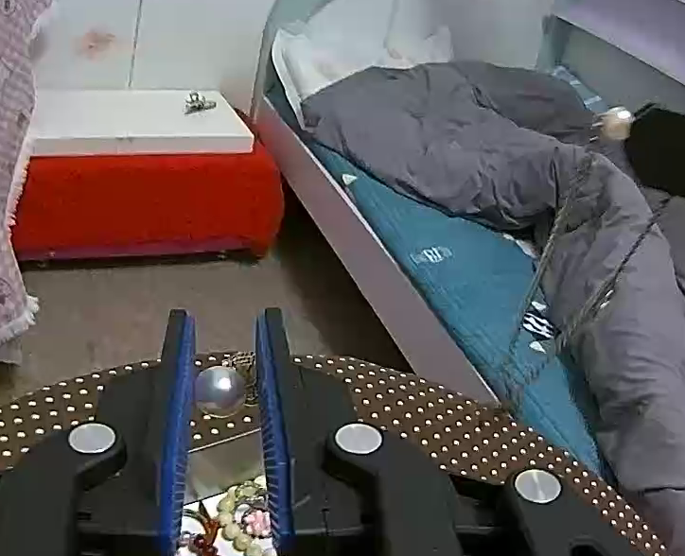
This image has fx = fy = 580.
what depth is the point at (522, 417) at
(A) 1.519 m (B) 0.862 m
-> (B) 0.862 m
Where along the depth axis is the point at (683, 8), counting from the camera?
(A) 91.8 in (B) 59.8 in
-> (B) 59.8 in
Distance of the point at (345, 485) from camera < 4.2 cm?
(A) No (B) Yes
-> (A) No
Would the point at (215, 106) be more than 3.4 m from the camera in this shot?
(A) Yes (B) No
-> (B) No
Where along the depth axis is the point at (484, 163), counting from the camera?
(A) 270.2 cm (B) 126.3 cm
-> (B) 126.3 cm
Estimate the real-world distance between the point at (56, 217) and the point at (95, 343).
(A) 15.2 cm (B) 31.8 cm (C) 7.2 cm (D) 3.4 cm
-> (B) 31.8 cm
